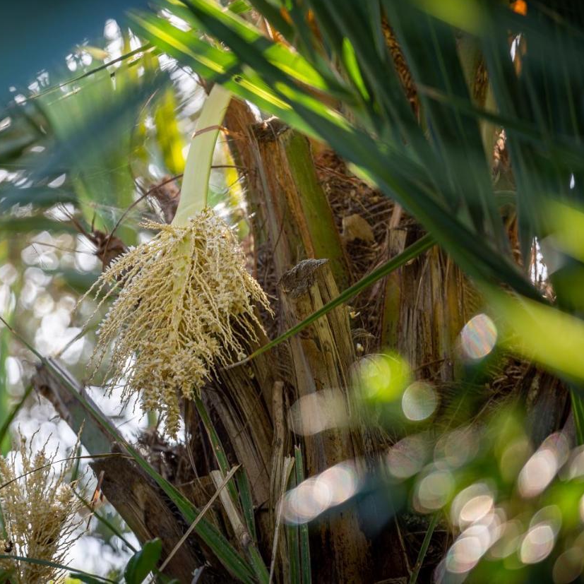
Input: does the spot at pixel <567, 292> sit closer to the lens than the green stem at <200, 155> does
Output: yes
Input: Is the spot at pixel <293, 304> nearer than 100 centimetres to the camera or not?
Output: no
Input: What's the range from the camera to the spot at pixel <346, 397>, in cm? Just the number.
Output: 222.3
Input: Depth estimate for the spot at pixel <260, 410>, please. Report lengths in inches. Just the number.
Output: 92.3
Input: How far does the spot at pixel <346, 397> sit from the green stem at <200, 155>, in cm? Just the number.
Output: 57.6
